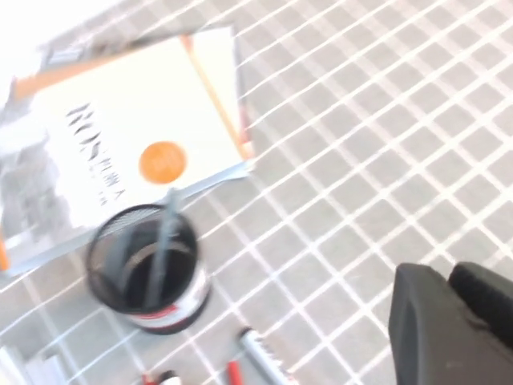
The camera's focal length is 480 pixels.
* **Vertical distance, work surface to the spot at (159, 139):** 2.7 centimeters
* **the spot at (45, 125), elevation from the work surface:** 2.6 centimeters
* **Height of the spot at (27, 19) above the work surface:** 3.4 centimeters
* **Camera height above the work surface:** 45.3 centimeters
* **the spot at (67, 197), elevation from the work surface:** 2.4 centimeters
